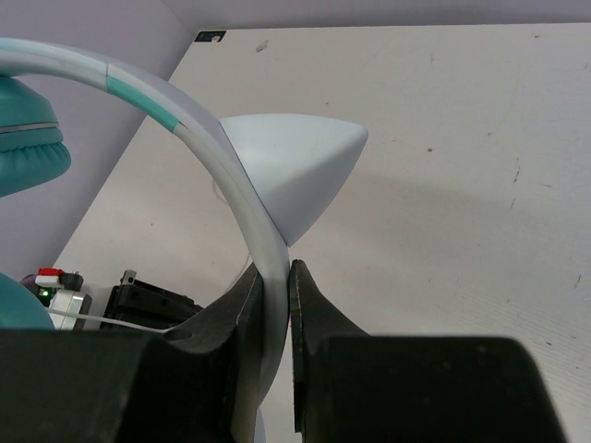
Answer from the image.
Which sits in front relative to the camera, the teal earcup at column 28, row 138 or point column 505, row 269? teal earcup at column 28, row 138
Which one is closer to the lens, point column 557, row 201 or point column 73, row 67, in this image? point column 73, row 67
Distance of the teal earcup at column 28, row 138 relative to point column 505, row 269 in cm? 42.7
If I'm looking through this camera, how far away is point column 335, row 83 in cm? 62.5
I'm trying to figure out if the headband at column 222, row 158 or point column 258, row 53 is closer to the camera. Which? headband at column 222, row 158
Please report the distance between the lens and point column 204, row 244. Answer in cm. 62.9
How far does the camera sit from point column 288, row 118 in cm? 12.3
